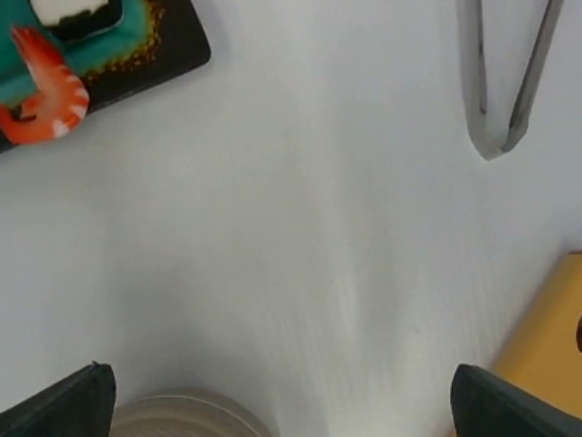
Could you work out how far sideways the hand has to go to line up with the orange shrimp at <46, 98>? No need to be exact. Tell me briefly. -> Roughly 0.12 m left for the orange shrimp at <46, 98>.
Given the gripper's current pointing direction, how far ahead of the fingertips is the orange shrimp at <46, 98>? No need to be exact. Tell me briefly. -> 0.19 m.
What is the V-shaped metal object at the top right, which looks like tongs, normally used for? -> Gripping and picking things up
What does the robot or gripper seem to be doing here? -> Handling items on a table
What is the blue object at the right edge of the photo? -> The object at the right edge is yellow-orange, not blue, and it's unclear what it is.
